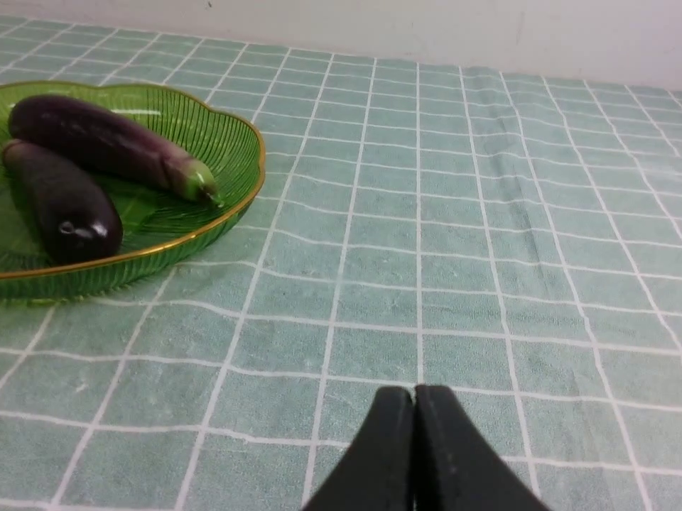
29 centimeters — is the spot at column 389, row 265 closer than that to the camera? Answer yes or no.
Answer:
No
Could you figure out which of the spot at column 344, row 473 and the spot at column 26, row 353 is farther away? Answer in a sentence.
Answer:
When the spot at column 344, row 473 and the spot at column 26, row 353 are compared by camera distance, the farther is the spot at column 26, row 353.
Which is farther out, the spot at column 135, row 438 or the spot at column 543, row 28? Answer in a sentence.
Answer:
As for the spot at column 135, row 438 and the spot at column 543, row 28, the farther away is the spot at column 543, row 28.
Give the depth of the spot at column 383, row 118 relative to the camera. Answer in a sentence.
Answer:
The depth of the spot at column 383, row 118 is 60.0 centimeters.
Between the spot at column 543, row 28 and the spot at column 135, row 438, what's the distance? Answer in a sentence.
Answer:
In the real scene, the spot at column 543, row 28 and the spot at column 135, row 438 are separated by 62.4 centimeters, point to point.
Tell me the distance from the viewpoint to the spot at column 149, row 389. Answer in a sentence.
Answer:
The distance between the camera and the spot at column 149, row 389 comes out to 30.4 centimeters.
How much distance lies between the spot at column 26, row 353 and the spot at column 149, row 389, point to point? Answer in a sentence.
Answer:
The spot at column 26, row 353 and the spot at column 149, row 389 are 6.5 centimeters apart.
